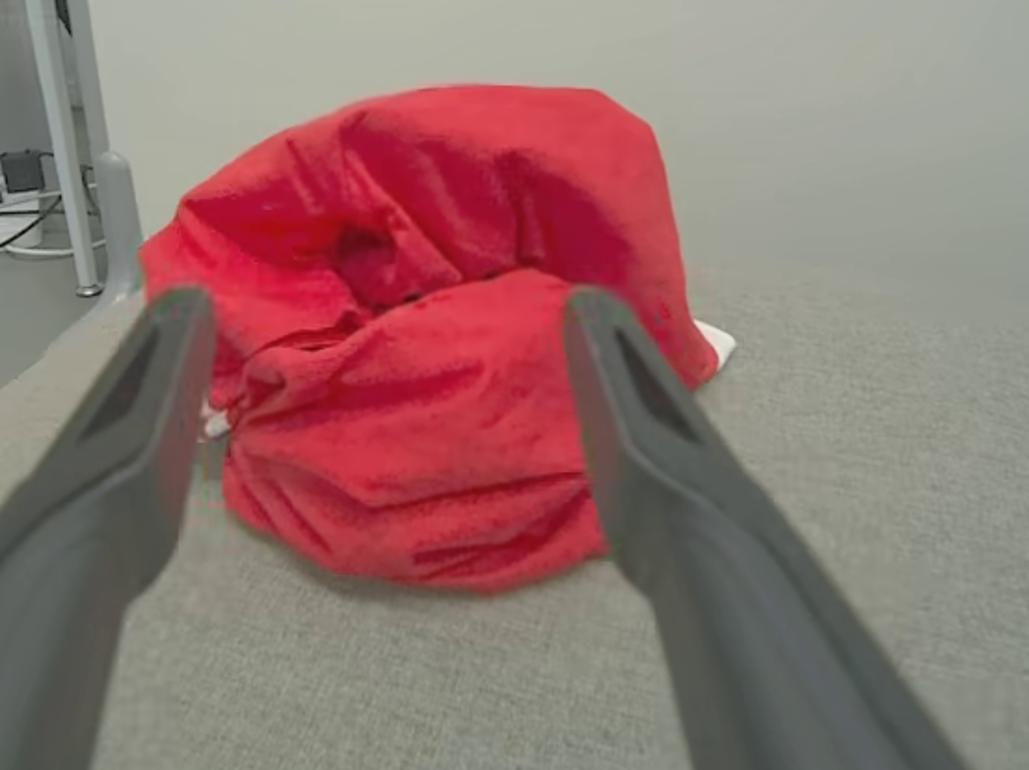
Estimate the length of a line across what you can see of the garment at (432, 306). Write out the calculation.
True span ≈ 15.1 cm
Edges: (364, 100), (525, 583)
Apparent span = sqrt((525 - 364)^2 + (583 - 100)^2) = 509 px
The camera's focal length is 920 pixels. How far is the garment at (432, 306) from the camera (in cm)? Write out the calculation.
Depth = focal length * true span / apparent span = 920 * 15.1 / 509 = 27.3 cm
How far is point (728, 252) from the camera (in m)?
0.756
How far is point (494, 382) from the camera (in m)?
0.247
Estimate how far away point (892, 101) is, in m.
0.668
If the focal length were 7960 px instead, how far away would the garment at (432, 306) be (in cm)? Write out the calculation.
Depth = focal length * true span / apparent span = 7960 * 15.1 / 509 = 236.1 cm
